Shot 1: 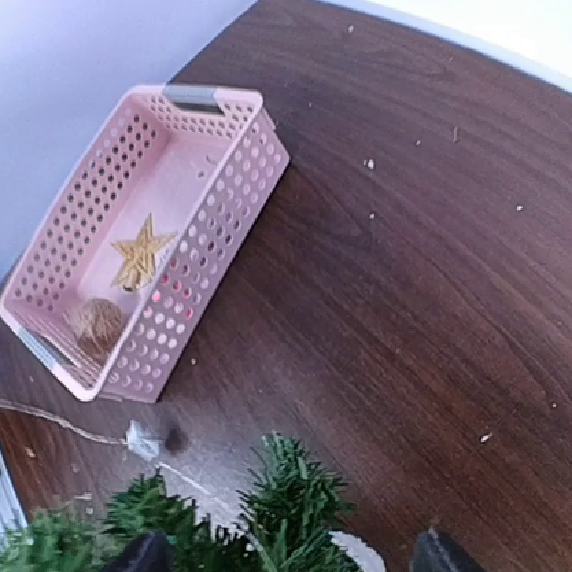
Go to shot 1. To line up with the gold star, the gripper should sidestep left.
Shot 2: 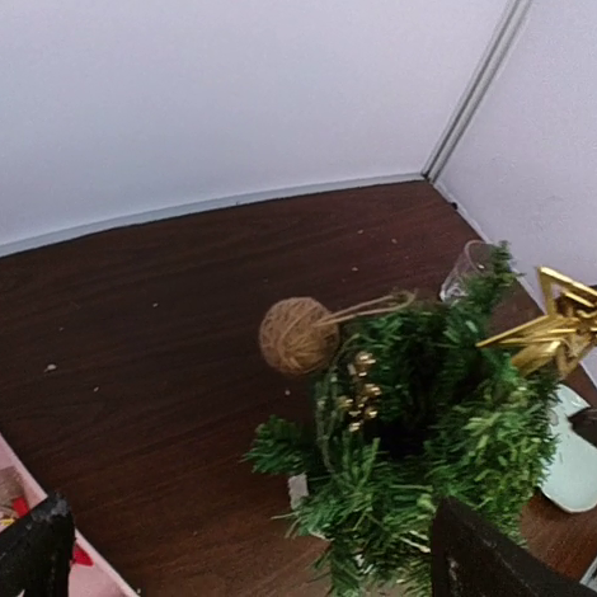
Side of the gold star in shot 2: right.
